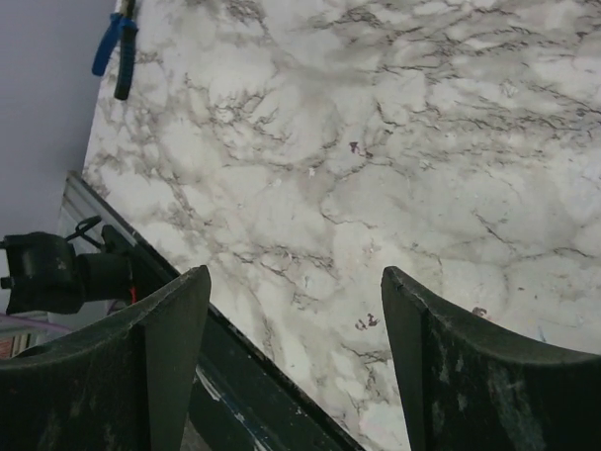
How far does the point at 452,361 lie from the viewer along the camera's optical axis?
0.243ft

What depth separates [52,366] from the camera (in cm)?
6.2

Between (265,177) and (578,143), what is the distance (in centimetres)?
24.9

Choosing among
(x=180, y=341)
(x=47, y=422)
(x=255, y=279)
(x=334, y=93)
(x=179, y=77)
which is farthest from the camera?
(x=179, y=77)

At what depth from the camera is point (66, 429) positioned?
0.212 feet

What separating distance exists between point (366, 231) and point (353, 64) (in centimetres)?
13.5

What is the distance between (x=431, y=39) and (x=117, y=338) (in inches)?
10.76

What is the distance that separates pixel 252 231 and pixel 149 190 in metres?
0.209

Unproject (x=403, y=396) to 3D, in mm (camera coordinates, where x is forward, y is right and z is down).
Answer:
(115, 31, 51)

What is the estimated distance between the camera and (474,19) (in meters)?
0.248

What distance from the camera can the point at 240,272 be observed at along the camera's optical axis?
393 millimetres

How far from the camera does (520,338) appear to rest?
0.078 m

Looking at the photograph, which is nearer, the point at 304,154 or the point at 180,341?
the point at 180,341

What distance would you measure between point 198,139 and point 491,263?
338 mm

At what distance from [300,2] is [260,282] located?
26.1 centimetres

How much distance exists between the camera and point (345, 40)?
1.032ft

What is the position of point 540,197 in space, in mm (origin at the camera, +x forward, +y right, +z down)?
(221, 140, -16)

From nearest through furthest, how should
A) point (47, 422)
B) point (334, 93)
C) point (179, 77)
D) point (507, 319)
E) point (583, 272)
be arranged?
point (47, 422), point (583, 272), point (507, 319), point (334, 93), point (179, 77)

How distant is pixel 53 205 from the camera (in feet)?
2.345

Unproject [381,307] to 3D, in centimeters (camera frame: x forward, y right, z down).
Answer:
(28.9, 6.0, 6.1)

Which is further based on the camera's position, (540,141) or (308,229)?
(308,229)

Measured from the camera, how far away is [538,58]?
22.3 centimetres

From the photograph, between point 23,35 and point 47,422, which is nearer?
point 47,422
